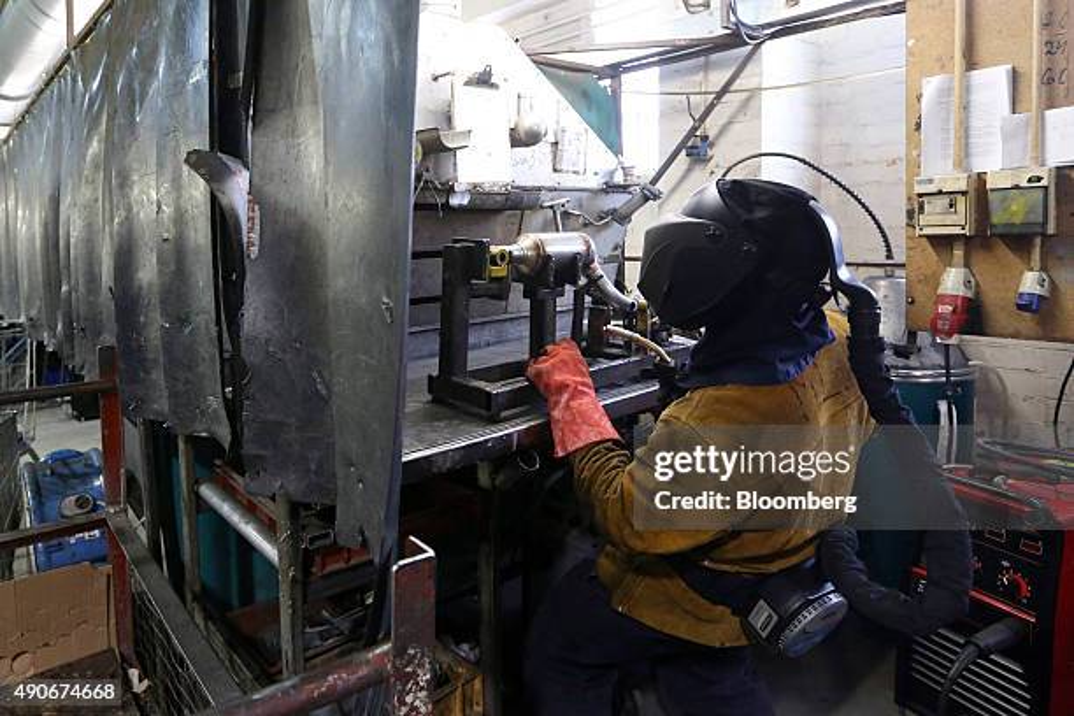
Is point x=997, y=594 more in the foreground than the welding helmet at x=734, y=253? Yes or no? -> no
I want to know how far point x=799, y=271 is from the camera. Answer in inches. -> 58.6 in
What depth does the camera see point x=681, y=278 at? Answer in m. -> 1.522 m
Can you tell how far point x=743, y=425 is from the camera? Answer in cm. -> 147.6 cm
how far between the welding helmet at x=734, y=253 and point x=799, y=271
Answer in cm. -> 10.7 cm
